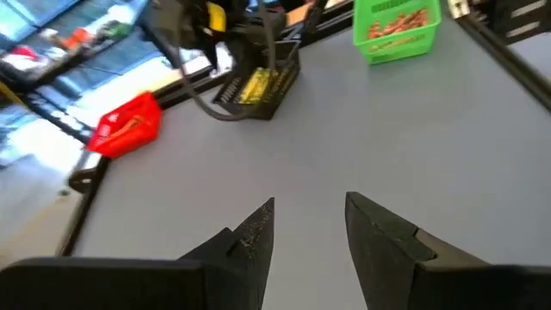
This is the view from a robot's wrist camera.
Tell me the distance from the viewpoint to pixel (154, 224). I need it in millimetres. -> 451 millimetres
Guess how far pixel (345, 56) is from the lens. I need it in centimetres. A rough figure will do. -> 49 centimetres
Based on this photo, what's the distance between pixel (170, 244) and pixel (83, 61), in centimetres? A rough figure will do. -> 188 centimetres
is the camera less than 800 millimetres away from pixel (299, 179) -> yes
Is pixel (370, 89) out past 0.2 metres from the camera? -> yes
